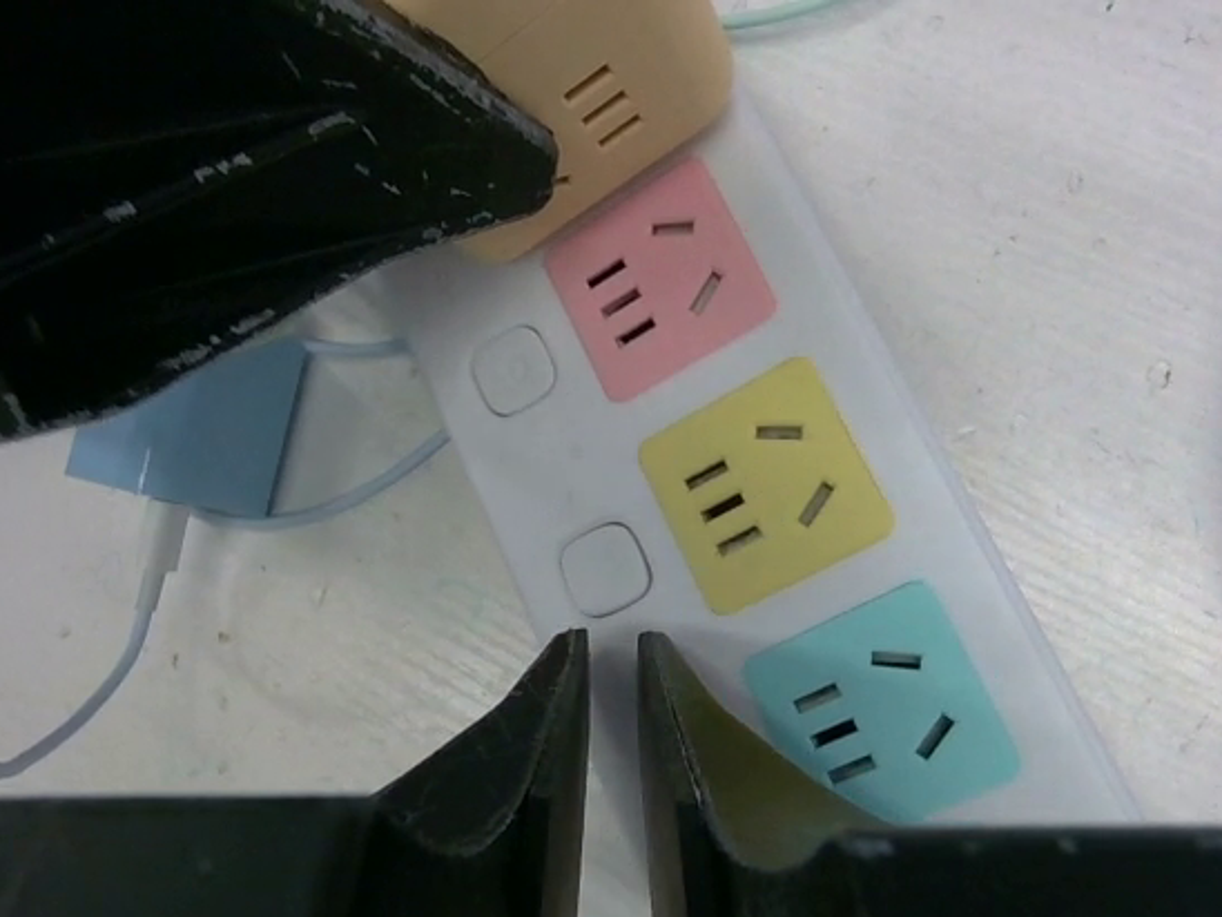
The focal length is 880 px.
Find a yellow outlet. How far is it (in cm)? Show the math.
Pixel: (763, 485)
Endpoints: (674, 531), (853, 441)
Apparent span = sqrt((853 - 674)^2 + (531 - 441)^2) = 200 px
Physical span ≈ 3.3 cm
Depth = focal length * physical span / apparent span = 880 * 3.3 / 200 = 14.5 cm
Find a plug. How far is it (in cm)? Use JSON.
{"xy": [625, 79], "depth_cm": 13.0}
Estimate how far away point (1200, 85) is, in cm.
16.4
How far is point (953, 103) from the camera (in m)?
0.177
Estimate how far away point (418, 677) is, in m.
0.200
